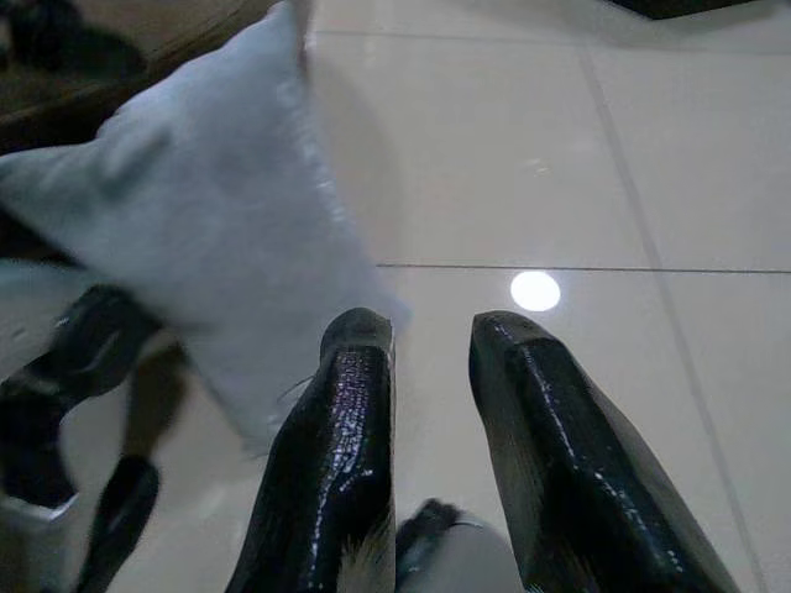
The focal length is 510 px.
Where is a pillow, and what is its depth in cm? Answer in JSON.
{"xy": [199, 200], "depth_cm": 33.6}
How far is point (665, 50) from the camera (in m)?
0.953
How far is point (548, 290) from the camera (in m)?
0.714
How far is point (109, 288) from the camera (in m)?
0.364
